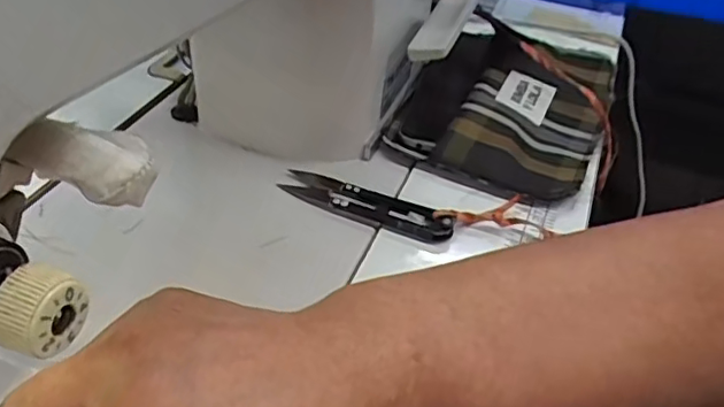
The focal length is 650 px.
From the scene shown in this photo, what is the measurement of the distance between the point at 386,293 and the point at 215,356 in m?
0.07

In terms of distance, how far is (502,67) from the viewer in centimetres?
46.5

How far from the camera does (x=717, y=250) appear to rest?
27.0 centimetres

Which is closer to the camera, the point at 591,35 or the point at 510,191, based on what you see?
the point at 510,191

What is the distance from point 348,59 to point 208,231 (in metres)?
0.12

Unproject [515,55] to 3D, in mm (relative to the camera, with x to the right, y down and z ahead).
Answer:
(110, -106, 463)

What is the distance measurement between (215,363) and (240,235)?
139 millimetres

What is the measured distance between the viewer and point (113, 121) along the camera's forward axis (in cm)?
44.5

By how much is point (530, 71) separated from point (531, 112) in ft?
0.13

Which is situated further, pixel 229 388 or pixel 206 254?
pixel 206 254

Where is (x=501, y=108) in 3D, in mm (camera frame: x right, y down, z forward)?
(93, -63, 430)

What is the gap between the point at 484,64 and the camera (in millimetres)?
467

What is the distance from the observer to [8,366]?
0.912 feet

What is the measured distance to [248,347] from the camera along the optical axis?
0.23 meters

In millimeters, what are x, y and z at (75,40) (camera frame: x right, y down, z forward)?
(-128, -73, 289)

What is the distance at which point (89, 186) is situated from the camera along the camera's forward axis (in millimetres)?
164

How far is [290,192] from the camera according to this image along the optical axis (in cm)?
37.5

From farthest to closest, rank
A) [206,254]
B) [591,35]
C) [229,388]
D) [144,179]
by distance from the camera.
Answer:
[591,35] > [206,254] > [229,388] > [144,179]

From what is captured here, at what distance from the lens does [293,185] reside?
1.242 ft

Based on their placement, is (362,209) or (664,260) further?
(362,209)

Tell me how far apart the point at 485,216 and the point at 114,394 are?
8.68 inches

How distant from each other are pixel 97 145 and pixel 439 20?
0.29 meters

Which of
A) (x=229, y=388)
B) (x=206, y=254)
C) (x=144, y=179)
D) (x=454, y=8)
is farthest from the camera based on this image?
(x=454, y=8)
